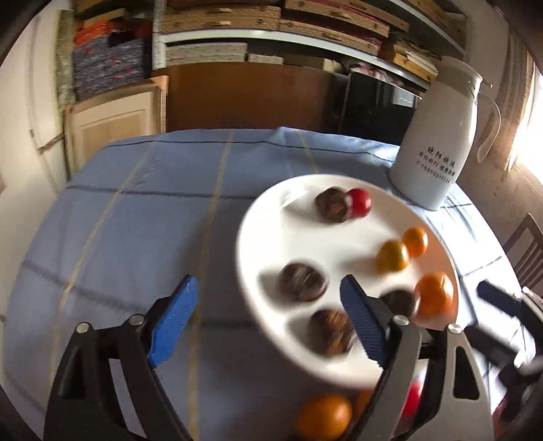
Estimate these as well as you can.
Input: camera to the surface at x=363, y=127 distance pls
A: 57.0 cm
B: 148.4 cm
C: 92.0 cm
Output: C
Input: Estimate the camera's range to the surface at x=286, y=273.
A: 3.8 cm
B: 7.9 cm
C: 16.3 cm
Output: C
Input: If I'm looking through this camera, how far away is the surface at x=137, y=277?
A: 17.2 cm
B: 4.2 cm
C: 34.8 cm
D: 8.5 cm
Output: A
